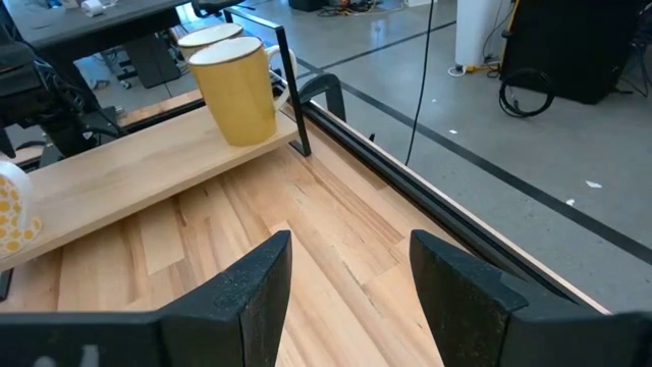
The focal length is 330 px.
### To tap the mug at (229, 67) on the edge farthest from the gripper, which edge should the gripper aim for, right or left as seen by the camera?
Left.

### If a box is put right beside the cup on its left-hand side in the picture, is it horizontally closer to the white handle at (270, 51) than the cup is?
No.

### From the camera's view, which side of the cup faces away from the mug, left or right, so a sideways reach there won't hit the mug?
Left.

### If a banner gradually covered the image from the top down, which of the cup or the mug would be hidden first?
The mug.

